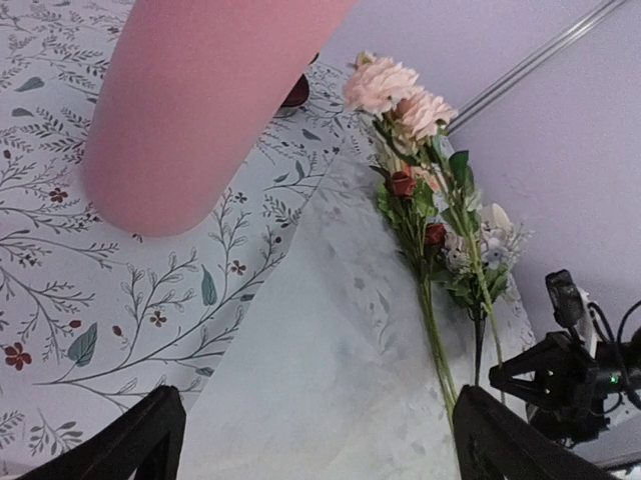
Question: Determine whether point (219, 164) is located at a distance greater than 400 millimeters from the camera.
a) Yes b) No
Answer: b

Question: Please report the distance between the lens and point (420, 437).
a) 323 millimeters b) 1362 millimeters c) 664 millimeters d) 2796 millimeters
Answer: a

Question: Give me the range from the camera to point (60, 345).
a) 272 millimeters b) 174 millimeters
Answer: b

